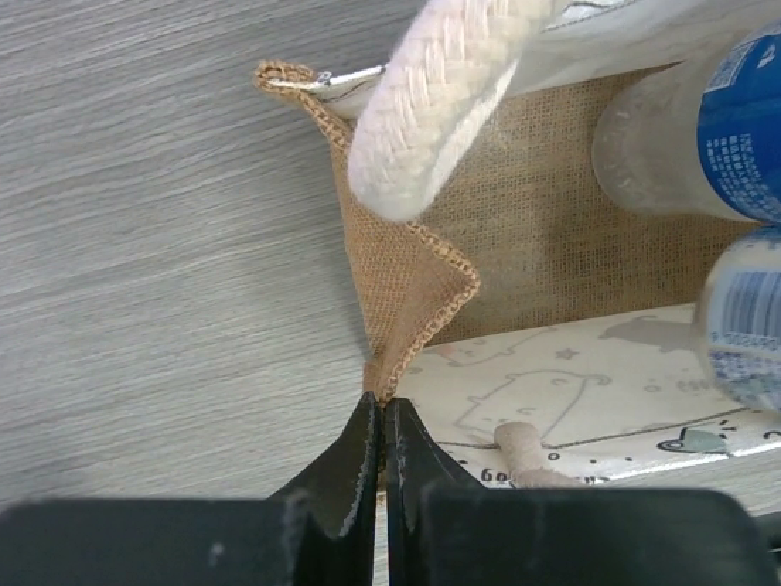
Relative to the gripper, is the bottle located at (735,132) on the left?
no

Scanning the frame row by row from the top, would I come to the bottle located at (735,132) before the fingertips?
yes

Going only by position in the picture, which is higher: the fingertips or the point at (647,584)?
the fingertips

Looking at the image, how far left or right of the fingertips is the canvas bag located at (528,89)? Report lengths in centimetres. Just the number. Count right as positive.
+6.4

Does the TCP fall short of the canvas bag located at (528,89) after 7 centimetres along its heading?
yes

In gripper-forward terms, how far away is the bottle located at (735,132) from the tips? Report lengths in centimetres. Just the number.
6.0

